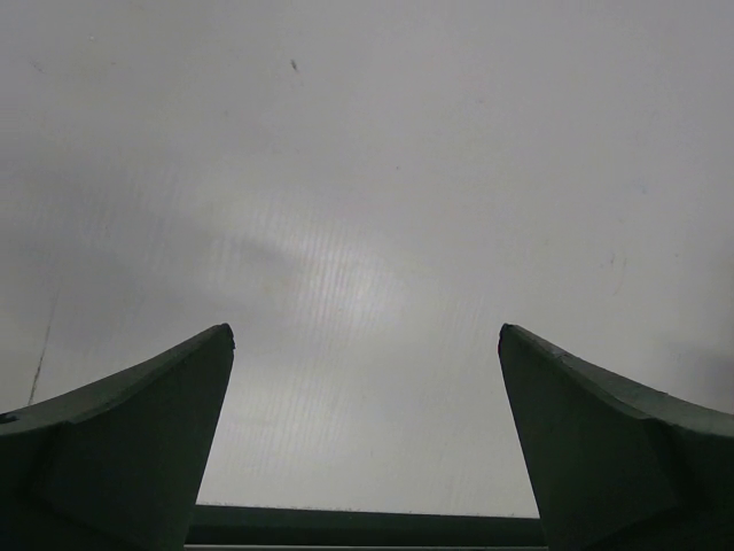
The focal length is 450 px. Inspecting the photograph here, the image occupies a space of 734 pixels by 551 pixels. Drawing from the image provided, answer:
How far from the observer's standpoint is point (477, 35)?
1.014 feet

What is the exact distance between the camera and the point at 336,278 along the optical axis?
290 millimetres

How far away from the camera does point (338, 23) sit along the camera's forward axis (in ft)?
0.887

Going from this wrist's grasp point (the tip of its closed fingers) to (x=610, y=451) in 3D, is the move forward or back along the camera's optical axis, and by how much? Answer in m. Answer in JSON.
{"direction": "back", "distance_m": 0.068}

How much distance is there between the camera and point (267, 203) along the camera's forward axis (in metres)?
0.269

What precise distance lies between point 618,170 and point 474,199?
0.488ft

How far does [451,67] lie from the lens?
0.304m

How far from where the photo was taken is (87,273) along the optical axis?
24.2cm

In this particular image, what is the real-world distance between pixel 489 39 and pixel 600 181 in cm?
14.9

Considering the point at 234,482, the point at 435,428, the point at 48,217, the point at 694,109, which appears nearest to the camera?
the point at 48,217

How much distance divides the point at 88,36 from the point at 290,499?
0.964ft

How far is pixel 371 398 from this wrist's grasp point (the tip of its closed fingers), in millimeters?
173

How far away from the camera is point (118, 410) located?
0.269 feet

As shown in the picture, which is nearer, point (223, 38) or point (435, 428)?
point (223, 38)

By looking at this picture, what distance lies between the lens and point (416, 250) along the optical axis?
1.018 ft

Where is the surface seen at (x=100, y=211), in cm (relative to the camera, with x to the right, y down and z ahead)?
(-14.6, -3.9, 24.0)

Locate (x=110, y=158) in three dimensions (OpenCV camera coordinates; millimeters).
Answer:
(-140, -67, 237)

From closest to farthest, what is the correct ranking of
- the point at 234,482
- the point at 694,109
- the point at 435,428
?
the point at 234,482 < the point at 435,428 < the point at 694,109

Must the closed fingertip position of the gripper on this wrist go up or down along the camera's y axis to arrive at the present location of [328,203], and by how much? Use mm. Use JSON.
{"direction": "up", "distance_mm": 67}

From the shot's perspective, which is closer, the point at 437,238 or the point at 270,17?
the point at 270,17

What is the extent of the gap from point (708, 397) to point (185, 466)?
0.528 m

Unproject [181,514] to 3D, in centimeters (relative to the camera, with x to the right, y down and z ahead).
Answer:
(-4.7, 5.6, 10.9)

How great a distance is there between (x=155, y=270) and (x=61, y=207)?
0.056 metres

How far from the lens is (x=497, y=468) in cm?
36.1

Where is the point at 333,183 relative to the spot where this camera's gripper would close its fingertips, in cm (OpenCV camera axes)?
(-2.3, -8.0, 13.2)

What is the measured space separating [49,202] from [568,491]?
0.265 meters
